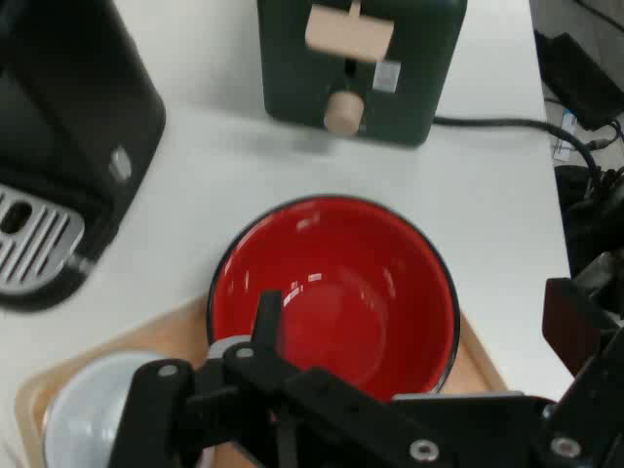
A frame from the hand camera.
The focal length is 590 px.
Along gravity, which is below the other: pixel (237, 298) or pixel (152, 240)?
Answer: It's pixel (152, 240).
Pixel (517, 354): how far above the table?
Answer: It's 0.0 centimeters up.
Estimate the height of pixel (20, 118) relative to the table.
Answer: It's 11.9 centimeters up.
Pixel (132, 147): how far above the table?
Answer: Its height is 4.0 centimeters.
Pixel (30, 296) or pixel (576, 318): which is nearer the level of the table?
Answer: It's pixel (30, 296).
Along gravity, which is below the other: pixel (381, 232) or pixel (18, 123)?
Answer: It's pixel (381, 232).
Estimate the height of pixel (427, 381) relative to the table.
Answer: It's 4.1 centimeters up.
